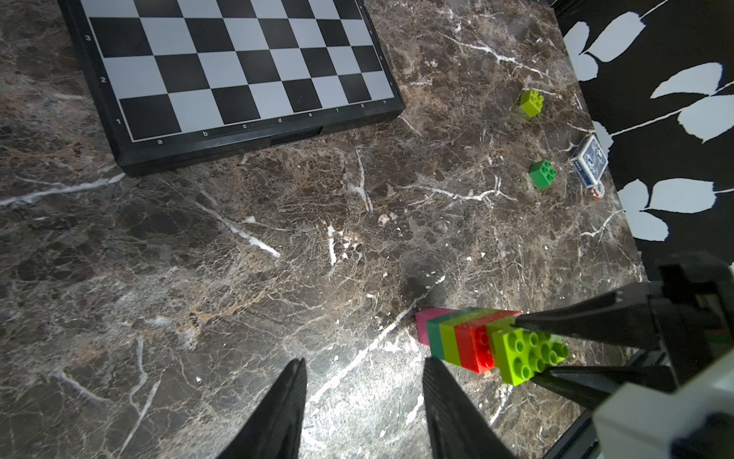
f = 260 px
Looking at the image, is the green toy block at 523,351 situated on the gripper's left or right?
Pretty sure it's right.

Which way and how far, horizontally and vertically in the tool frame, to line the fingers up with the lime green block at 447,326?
You'd move 7.8 cm right and 9.4 cm down.

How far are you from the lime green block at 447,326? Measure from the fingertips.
Looks like 16.1 cm.

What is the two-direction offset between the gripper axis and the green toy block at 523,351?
It's 11.5 cm right and 6.9 cm down in the gripper's frame.

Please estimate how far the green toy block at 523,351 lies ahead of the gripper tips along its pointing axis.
6.0 cm.

